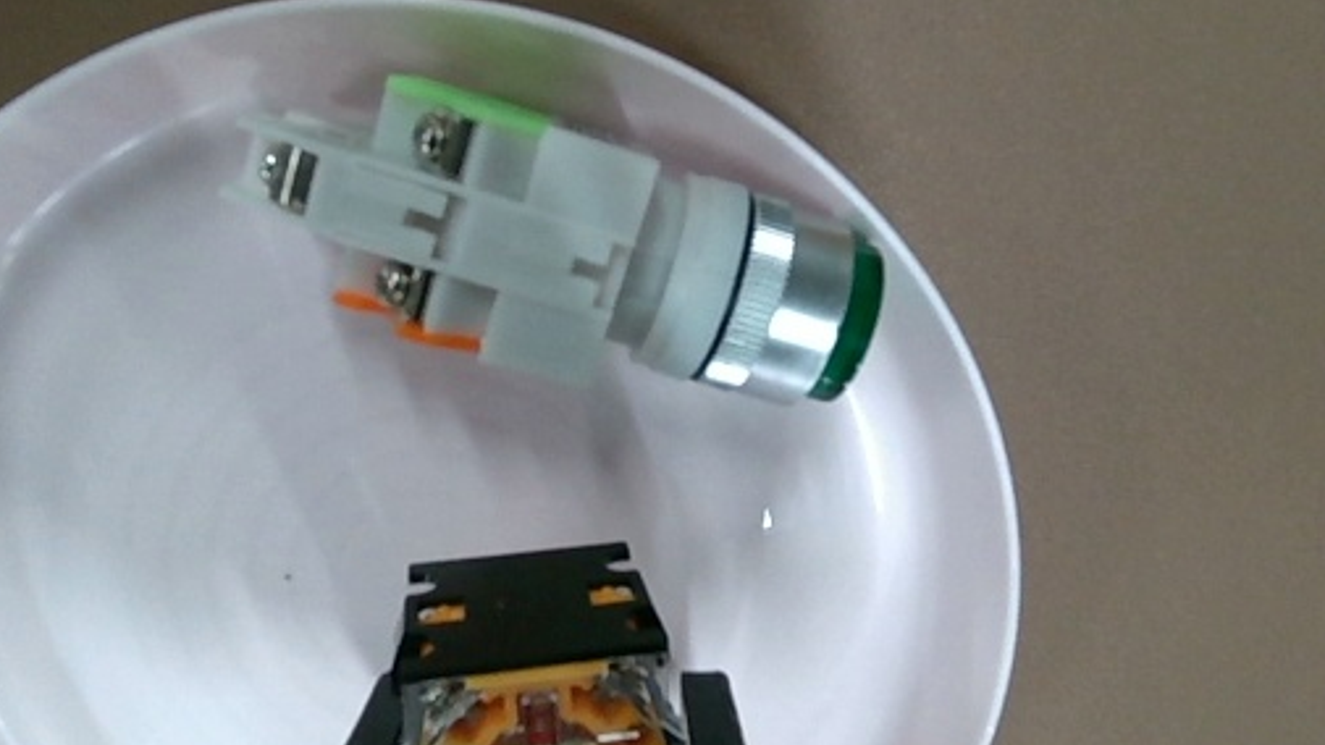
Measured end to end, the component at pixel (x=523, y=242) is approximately 8 cm.
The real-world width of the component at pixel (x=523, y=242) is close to 3 cm.
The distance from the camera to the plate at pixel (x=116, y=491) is 16 cm.
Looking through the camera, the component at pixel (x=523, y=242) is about 12 cm away.
